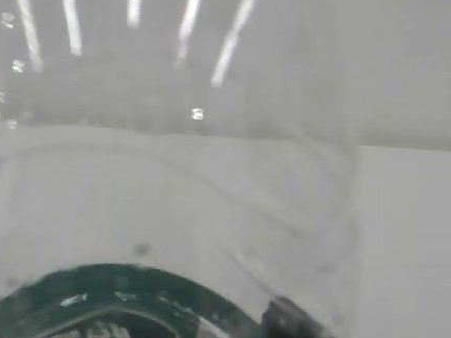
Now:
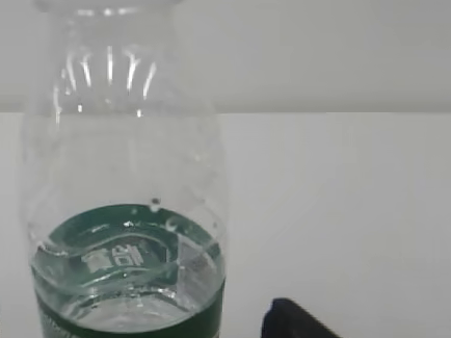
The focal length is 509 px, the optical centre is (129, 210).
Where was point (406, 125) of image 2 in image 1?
[440, 160]
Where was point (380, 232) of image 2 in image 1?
[436, 298]
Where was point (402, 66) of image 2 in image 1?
[433, 90]
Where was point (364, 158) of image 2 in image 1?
[398, 197]
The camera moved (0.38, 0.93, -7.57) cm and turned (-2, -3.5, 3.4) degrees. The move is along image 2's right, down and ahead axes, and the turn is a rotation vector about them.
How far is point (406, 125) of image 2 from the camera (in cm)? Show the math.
Same point in image 1: (440, 160)
Lens distortion: small
Without the rotation = (440, 160) rotated by (2, 3.5, -3.4) degrees = (482, 119)
Shift in x = 482 - 406 = 76 px
Pixels from centre = 482 - 129 = 353 px
Depth = (focal length × move right - pixels from centre × move ahead) / shift = (509 × 0.38 - 353 × (-7.57)) / 76 = (193.42 - (-2672.21)) / 76 = 2865.63 / 76 = 37.7 cm
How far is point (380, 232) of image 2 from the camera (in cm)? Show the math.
Same point in image 1: (436, 298)
Lens distortion: small
Without the rotation = (436, 298) rotated by (2, 3.5, -3.4) degrees = (483, 263)
Shift in x = 483 - 380 = 103 px
Pixels from centre = 483 - 129 = 354 px
Depth = (focal length × move right - pixels from centre × move ahead) / shift = (509 × 0.38 - 354 × (-7.57)) / 103 = (193.42 - (-2679.78)) / 103 = 2873.2 / 103 = 27.9 cm
